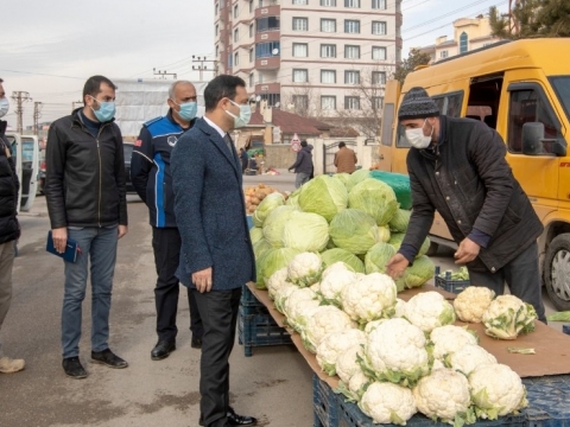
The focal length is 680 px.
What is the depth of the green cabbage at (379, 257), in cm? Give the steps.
Edge pixels: (364, 255), (393, 255)
True size ≈ 23.5 cm
Size in pixels = 393 − 364 = 29 px
Depth = focal length × true size ÷ size in pixels = 680 × 23.5 ÷ 29 = 551.0 cm
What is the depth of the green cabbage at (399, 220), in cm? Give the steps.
Edge pixels: (403, 209), (395, 232)
True size ≈ 22.4 cm
Size in pixels = √((403 − 395)² + (232 − 209)²) = 24 px
Depth = focal length × true size ÷ size in pixels = 680 × 22.4 ÷ 24 = 634.7 cm
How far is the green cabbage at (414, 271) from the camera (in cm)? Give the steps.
Edge pixels: (430, 259), (403, 289)
True size ≈ 31.5 cm
Size in pixels = √((430 − 403)² + (289 − 259)²) = 40 px
Depth = focal length × true size ÷ size in pixels = 680 × 31.5 ÷ 40 = 535.5 cm
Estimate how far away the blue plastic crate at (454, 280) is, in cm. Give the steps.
Edge pixels: (434, 280), (470, 280)
True size ≈ 35.9 cm
Size in pixels = 470 − 434 = 36 px
Depth = focal length × true size ÷ size in pixels = 680 × 35.9 ÷ 36 = 678.1 cm
